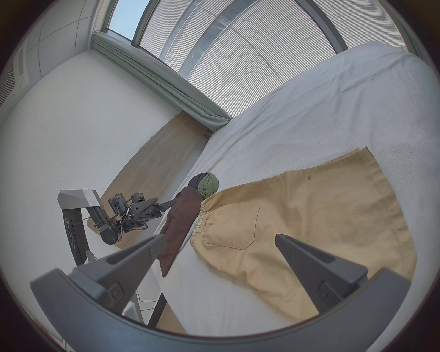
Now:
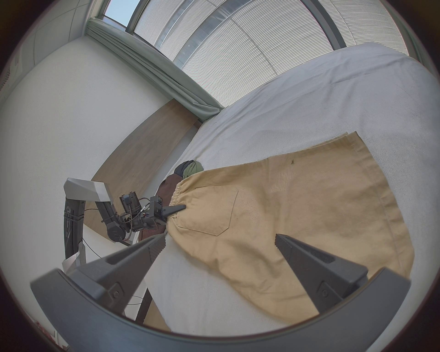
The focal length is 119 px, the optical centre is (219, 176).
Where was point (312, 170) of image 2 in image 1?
[327, 185]
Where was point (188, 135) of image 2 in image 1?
[199, 145]
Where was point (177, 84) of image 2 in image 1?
[185, 97]
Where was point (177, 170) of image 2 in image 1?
[192, 183]
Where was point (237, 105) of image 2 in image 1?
[246, 115]
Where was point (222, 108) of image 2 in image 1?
[231, 119]
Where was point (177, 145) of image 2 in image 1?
[188, 157]
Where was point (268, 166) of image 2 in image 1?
[286, 182]
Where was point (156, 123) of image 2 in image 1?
[167, 136]
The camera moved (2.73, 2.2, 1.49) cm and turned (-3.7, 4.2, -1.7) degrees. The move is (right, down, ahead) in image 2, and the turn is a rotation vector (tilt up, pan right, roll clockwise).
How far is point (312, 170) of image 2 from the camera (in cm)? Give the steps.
Same point in image 1: (327, 185)
Lens distortion: too large to triangulate
Depth ≈ 17.8 cm
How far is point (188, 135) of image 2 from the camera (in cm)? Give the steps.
Same point in image 1: (199, 145)
Lens distortion: small
With the camera's turn undone = (199, 145) rotated by (3.7, -4.2, 1.7) degrees = (190, 135)
Shift in x = 190 - 188 = 2 px, too small to triangulate
Depth ≈ 124.0 cm
